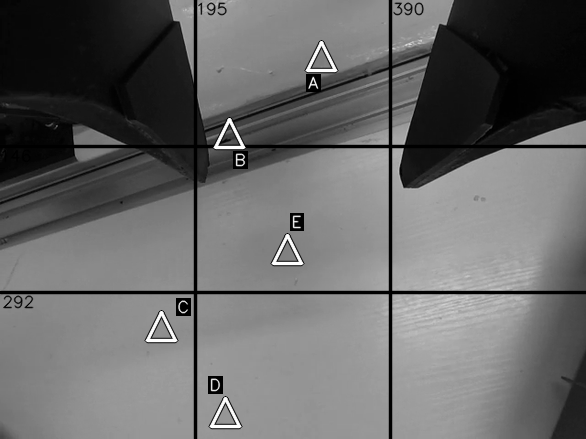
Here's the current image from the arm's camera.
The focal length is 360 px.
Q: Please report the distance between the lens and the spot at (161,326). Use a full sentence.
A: The picture puts the spot at (161,326) at a depth of 31.7 centimetres.
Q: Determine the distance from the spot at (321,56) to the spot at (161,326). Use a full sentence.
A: The 3D distance between the spot at (321,56) and the spot at (161,326) comes to 28.8 centimetres.
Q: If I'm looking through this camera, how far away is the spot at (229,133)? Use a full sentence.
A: Measured from the camera, the spot at (229,133) is 35.3 centimetres away.
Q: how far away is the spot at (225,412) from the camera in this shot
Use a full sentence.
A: The spot at (225,412) has a depth from the camera of 29.1 centimetres.
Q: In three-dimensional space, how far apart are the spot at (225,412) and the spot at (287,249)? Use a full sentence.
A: Measured point to point, the spot at (225,412) and the spot at (287,249) are 14.2 centimetres apart.
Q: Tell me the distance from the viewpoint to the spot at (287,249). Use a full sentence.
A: Seen from the camera, the spot at (287,249) lies at a depth of 31.0 centimetres.
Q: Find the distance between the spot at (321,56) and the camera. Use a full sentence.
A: Looking through the camera, the spot at (321,56) is about 33.8 centimetres away.
